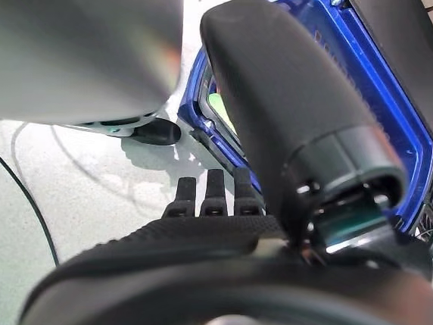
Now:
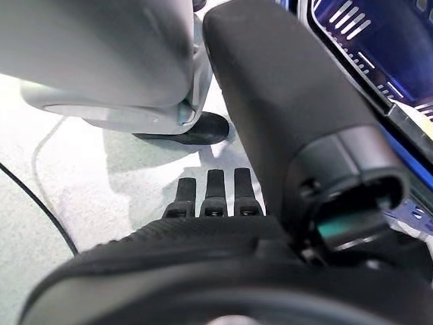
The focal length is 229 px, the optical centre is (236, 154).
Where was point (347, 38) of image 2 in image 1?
hidden
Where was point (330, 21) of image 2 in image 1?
hidden
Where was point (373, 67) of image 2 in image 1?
hidden
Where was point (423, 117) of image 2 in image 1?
hidden
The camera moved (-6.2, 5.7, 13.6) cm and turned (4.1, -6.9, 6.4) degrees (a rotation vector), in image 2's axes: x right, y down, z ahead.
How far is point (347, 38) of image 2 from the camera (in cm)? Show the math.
Same point in image 1: hidden, so can't triangulate
Depth by eye ≈ 42.0 cm
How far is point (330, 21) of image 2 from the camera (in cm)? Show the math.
Same point in image 1: hidden, so can't triangulate
Depth by eye ≈ 41.2 cm
